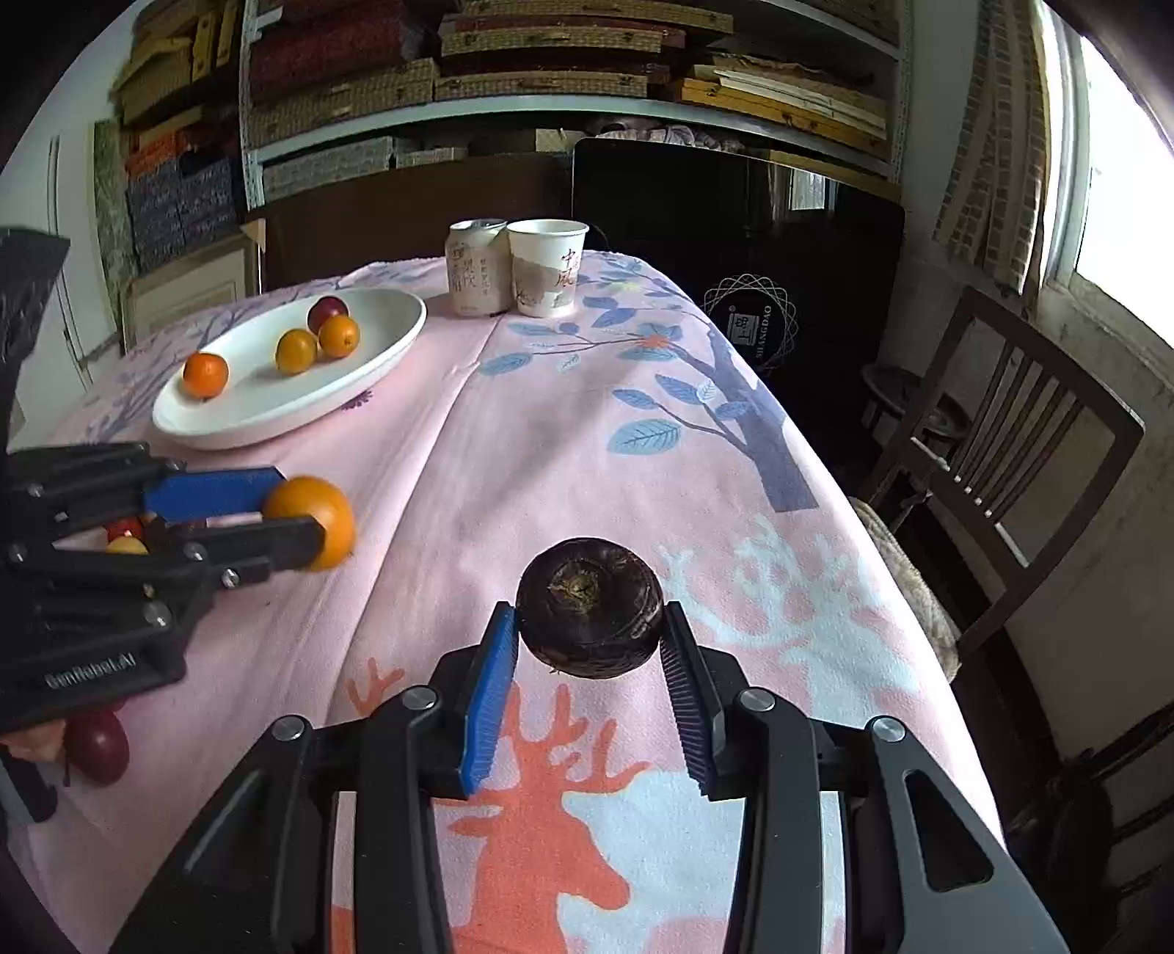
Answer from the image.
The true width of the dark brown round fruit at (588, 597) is 1.5 in.
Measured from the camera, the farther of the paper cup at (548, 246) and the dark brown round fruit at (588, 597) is the paper cup.
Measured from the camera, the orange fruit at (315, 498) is 5.4 in away.
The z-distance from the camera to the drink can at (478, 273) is 14.2 in.
